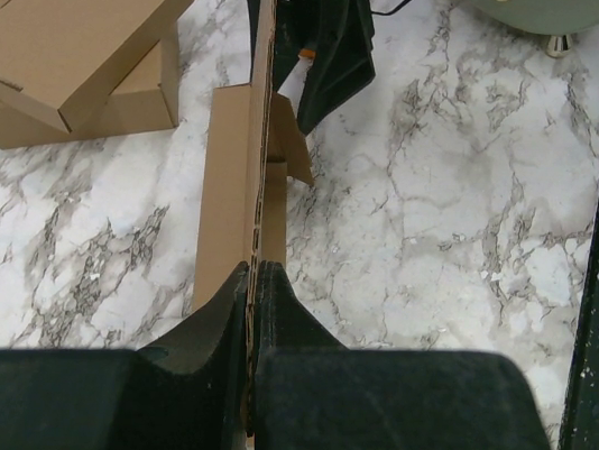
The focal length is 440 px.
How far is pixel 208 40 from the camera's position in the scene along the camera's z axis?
0.514 m

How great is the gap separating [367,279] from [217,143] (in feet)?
0.604

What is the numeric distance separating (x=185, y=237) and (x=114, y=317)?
0.092 m

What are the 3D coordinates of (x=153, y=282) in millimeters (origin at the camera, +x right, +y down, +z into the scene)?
(-130, 51, 384)

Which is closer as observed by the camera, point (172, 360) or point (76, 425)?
point (76, 425)

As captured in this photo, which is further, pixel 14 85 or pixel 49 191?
pixel 49 191

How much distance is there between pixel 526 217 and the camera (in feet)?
1.398

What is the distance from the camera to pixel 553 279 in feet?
1.311

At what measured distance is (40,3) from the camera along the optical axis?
39.9cm

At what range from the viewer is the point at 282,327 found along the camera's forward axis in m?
0.089

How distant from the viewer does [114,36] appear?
1.259ft

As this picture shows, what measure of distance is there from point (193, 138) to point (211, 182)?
19.1 centimetres

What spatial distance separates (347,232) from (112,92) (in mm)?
253

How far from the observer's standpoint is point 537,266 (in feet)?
1.327

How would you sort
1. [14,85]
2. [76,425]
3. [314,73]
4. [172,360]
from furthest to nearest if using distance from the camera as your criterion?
[14,85], [314,73], [172,360], [76,425]

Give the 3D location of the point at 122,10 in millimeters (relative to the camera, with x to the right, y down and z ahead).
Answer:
(-165, -200, 398)

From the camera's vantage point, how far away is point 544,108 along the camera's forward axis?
1.593 ft
